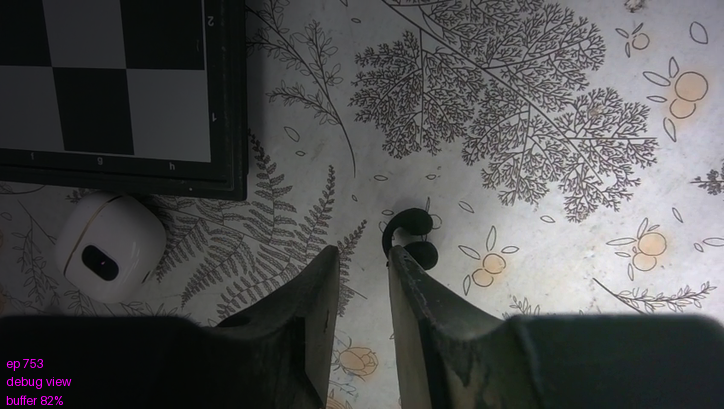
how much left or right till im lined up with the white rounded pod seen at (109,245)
left by 11.5 cm
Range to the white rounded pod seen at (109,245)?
approx. 16.6 cm
